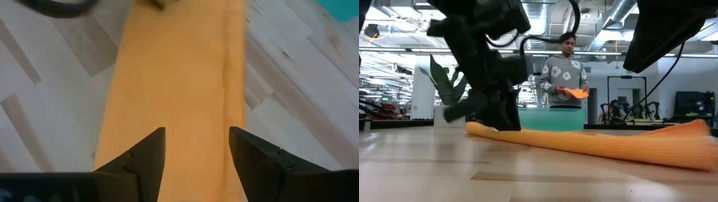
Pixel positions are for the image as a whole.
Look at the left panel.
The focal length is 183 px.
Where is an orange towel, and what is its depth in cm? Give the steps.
Pixel: (174, 95)
Edges: (107, 100), (244, 101)
Span in the image = √((244 − 107)² + (101 − 100)²) = 137 px
Physical span ≈ 16.2 cm
Depth = focal length × physical span / span in the image = 183 × 16.2 / 137 = 21.6 cm
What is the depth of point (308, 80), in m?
0.254
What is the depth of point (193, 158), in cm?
19.4
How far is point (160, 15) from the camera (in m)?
0.247
